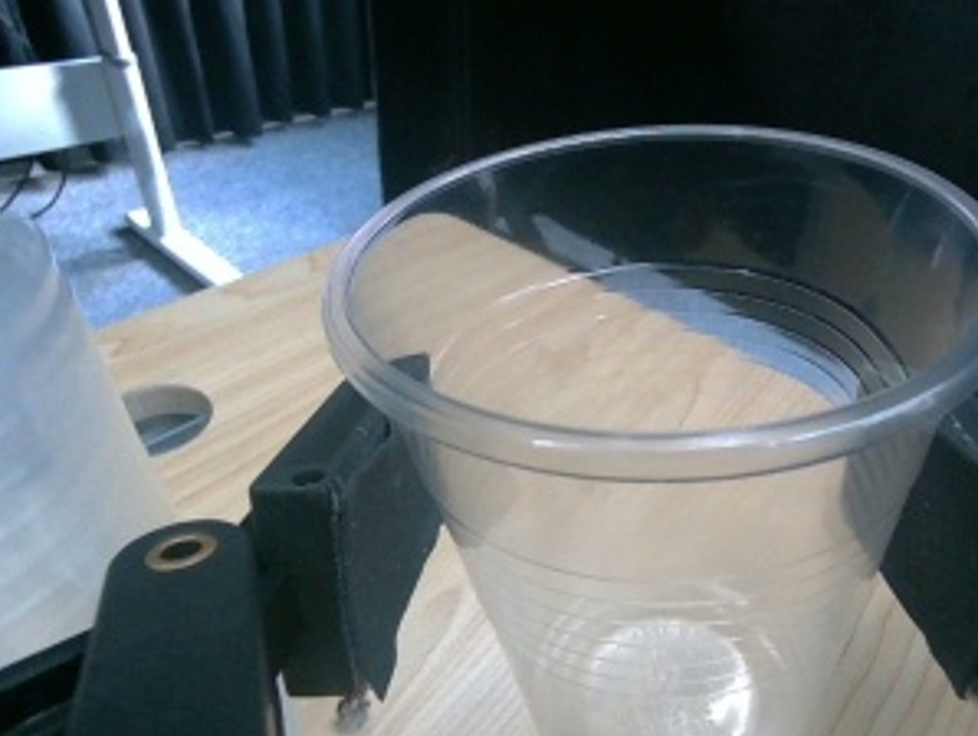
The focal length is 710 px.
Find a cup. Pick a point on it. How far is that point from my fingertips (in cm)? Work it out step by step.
Where the fingertips would meet: pixel (642, 430), depth ≈ 11.2 cm
Cup: pixel (707, 307), depth ≈ 13.0 cm
Ahead = object depth - fingertip depth = 13.0 - 11.2 = 1.8 cm
Right of the fingertips ≈ 1.4 cm
Down from the fingertips ≈ -2.1 cm
Straight-line distance = √(ahead² + right² + down²) = √(1.8² + 1.4² + (-2.1)²) = 3.1 cm
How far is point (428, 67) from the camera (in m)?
1.284
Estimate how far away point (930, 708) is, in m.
0.245
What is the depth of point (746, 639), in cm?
7.8
